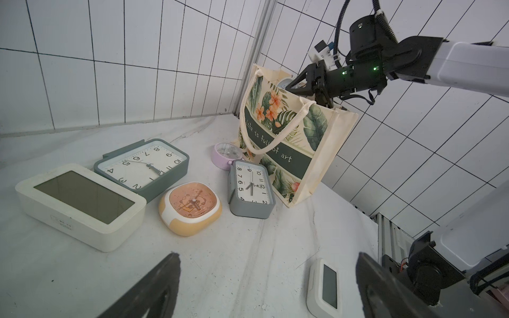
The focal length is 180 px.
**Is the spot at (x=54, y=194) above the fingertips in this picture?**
Yes.

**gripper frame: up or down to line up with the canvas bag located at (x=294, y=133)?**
Down.

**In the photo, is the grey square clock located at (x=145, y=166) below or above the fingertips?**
Above.

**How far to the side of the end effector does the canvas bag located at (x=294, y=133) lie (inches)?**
Right 3 inches.

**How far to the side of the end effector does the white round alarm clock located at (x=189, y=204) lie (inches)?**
Left 5 inches.

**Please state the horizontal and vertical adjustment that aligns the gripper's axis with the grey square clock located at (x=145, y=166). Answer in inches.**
Left 9 inches, then down 3 inches.

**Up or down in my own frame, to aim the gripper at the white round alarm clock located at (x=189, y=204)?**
Down.

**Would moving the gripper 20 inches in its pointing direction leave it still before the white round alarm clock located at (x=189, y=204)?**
No.

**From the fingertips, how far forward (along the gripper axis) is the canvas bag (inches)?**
13 inches.

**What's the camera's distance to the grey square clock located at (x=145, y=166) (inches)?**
14 inches.

